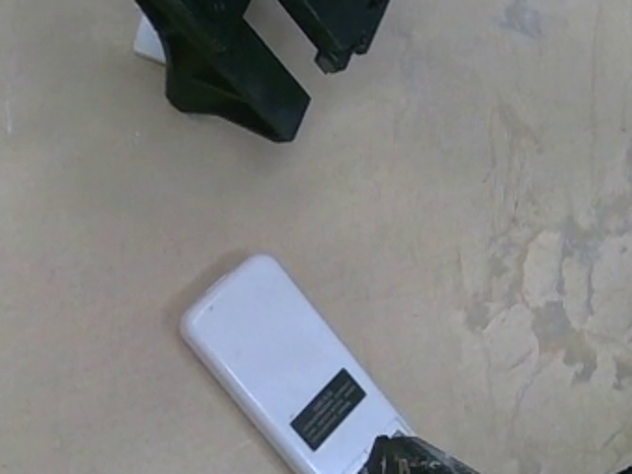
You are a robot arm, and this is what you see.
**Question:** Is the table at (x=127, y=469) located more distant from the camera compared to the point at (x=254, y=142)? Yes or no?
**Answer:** No.

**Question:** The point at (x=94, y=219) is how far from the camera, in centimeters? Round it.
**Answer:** 34 centimeters.

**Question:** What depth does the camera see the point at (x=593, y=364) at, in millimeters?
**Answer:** 449 millimeters.

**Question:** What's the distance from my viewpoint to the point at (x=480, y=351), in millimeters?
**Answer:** 418 millimeters.

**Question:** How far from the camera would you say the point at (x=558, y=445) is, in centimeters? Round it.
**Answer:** 43 centimeters.

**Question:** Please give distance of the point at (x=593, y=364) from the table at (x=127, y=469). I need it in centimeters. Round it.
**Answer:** 26 centimeters.

